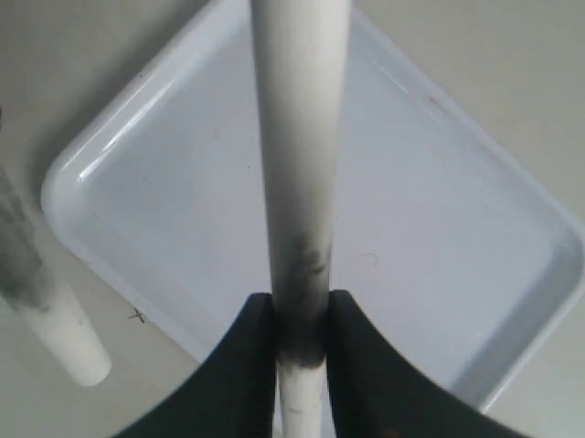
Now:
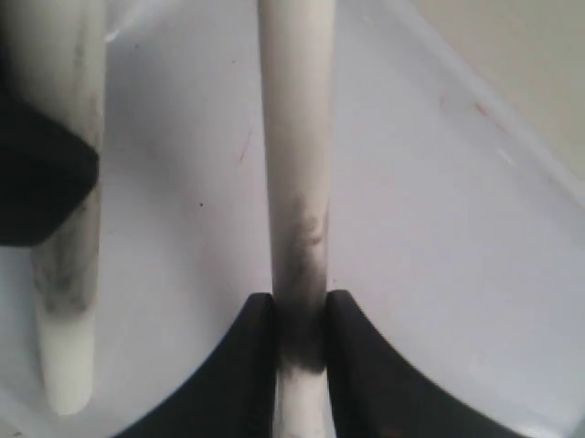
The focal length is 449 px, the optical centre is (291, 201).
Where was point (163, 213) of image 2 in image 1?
[225, 178]
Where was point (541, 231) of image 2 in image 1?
[478, 188]
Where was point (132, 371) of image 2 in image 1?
[207, 280]
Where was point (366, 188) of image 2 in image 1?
[357, 160]
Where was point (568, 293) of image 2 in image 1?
[498, 230]
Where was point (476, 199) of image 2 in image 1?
[432, 166]
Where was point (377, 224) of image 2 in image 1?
[366, 184]
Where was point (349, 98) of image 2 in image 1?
[345, 100]
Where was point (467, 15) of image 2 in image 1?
[424, 44]
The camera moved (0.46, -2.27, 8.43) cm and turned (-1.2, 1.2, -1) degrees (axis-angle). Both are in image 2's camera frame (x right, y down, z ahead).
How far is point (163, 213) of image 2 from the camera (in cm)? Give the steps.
Same point in image 1: (225, 178)
Lens distortion: small
Corrected for the turn = (225, 178) rotated by (1.2, -1.2, 1) degrees = (216, 167)
Disparity in x = 216 - 163 = 53 px
Pixels from centre = 216 - 291 = -75 px
Depth = (focal length * move right - pixels from centre * move ahead) / disparity = (449 * 0.46 - (-75) * 8.43) / 53 = (206.54 - (-632.25)) / 53 = 838.79 / 53 = 15.8 cm
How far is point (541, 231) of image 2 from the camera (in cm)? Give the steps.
Same point in image 1: (478, 188)
Lens distortion: small
Corrected for the turn = (478, 188) rotated by (1.2, -1.2, 1) degrees = (467, 182)
Disparity in x = 467 - 541 = -74 px
Pixels from centre = 467 - 291 = 176 px
Depth = (focal length * move right - pixels from centre * move ahead) / disparity = (449 * 0.46 - 176 * 8.43) / (-74) = (206.54 - 1483.68) / (-74) = -1277.14 / (-74) = 17.3 cm
